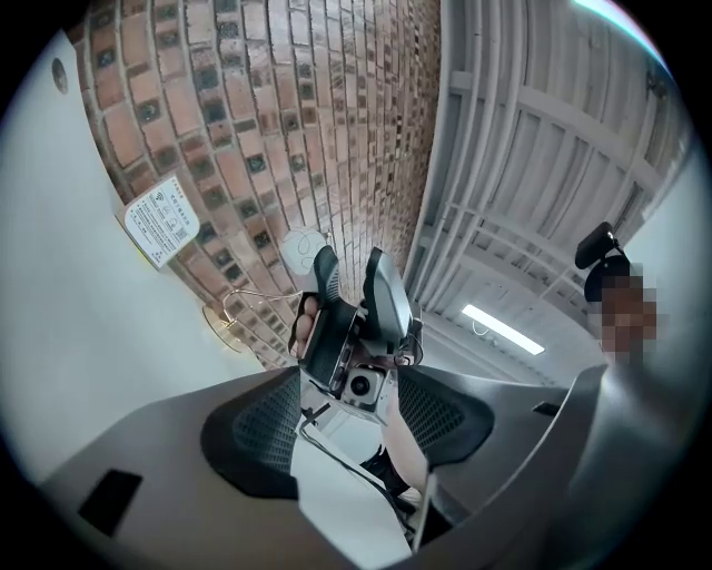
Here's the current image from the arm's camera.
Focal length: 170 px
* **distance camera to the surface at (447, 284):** 2.50 m
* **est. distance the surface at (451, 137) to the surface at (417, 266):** 1.73 m
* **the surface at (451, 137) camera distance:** 1.26 m
